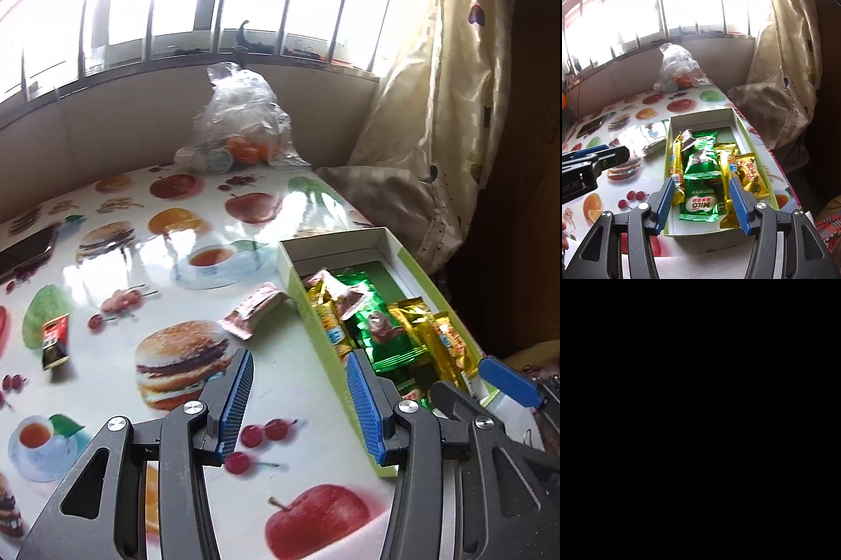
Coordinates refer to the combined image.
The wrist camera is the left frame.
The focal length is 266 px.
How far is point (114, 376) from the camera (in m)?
0.186
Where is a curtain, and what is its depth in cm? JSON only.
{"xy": [424, 142], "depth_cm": 53.3}
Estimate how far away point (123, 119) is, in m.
0.350
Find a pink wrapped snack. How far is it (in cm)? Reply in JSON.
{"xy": [254, 310], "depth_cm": 23.6}
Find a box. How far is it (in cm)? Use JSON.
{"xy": [333, 242], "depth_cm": 30.5}
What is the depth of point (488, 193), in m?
0.594
